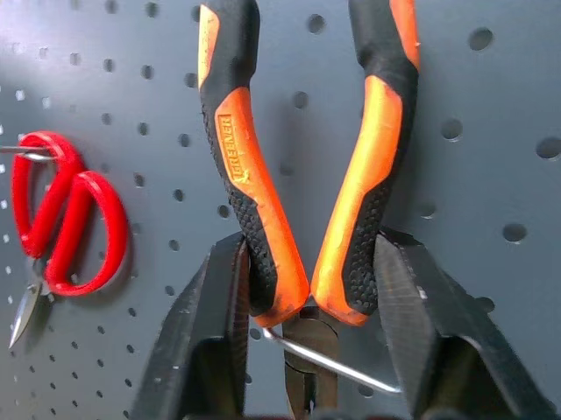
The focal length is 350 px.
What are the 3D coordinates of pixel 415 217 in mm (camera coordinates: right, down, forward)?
(46, 2, 113)

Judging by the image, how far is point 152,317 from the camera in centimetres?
17.5

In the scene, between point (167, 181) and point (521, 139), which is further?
point (167, 181)

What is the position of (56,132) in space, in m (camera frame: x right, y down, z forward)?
(-0.118, -0.042, 0.183)

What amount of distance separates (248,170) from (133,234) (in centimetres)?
10.6

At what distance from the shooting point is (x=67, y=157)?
6.71 inches

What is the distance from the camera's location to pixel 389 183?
3.45 inches

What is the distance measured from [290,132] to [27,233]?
16.6 centimetres

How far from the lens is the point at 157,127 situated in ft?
0.50

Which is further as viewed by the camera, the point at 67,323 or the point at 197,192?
the point at 67,323

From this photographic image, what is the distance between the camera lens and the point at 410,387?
0.07 metres

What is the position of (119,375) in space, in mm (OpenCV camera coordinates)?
(-89, 95, 195)

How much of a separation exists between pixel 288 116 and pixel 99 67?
10.2 cm

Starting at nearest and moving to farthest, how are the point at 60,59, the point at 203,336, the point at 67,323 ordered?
the point at 203,336 → the point at 60,59 → the point at 67,323

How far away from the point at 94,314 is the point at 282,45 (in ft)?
0.57

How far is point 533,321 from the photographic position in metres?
0.10

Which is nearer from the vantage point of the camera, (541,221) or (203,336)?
(203,336)

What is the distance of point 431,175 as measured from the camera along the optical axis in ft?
0.36

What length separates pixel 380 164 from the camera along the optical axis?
8.6cm

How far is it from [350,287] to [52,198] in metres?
0.17

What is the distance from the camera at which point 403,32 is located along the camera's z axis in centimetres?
7.9

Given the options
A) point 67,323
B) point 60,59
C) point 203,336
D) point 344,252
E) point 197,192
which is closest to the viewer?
point 203,336
